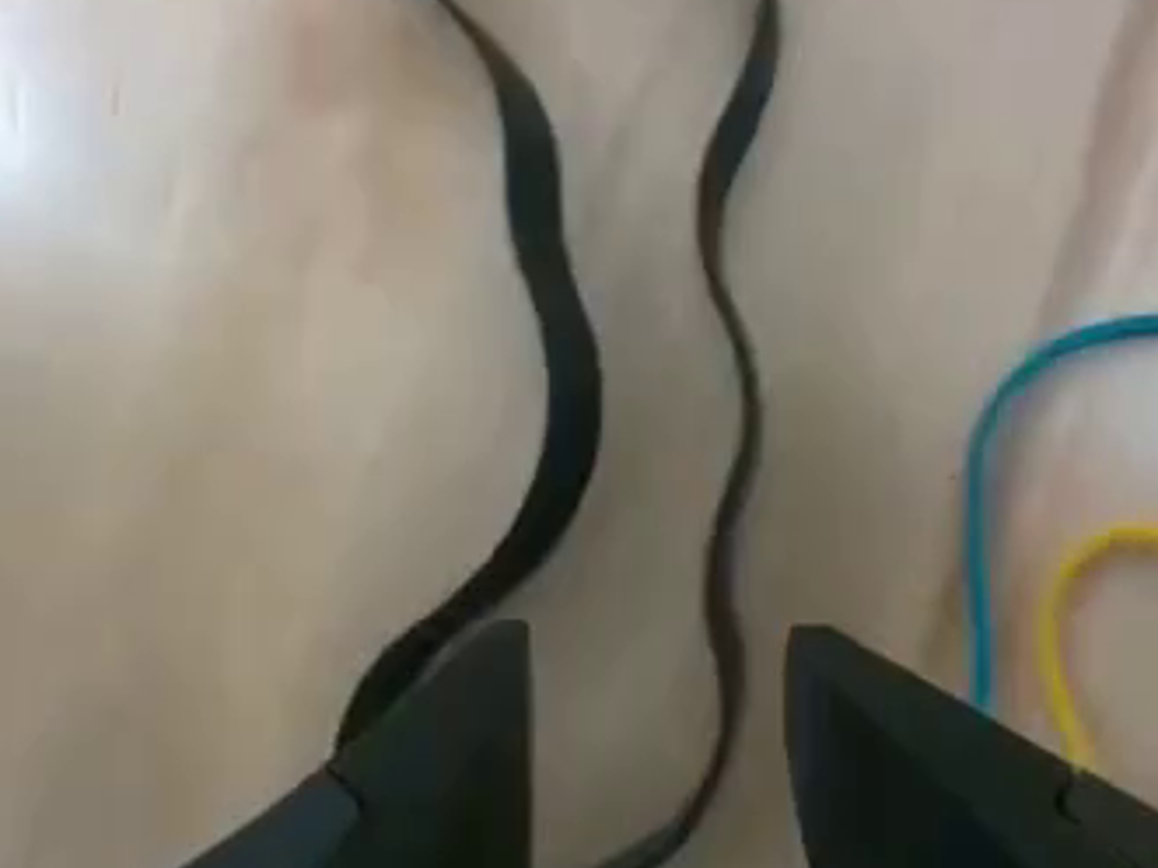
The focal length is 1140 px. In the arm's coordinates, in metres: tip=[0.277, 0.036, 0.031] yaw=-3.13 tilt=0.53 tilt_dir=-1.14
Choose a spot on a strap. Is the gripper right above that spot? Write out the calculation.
Strap: at (561, 477)
Spot straight below the gripper: (700, 662)
Offset right in the image ≈ -0.018 m
Offset up in the image ≈ 0.023 m
Image right, in the arm's axes = (cos(yaw), sin(yaw)) = (cos(-3.13), sin(-3.13)) = (-1.000, -0.012)
Image up, in the arm's axes = (-sin(yaw), cos(yaw)) = (0.012, -1.000)
Move = offset right × image right + offset up × image up = -0.018 × (-1.000, -0.012) + 0.023 × (0.012, -1.000) = (0.018, -0.023) m
Target = tip + move = (0.277, 0.036) + (0.018, -0.023) = (0.295, 0.013) m
Distance to move = √(0.018² + (-0.023)²) = 0.029 m
Lined up (within 0.02 m)? 0.029 ≥ 0.02, so no
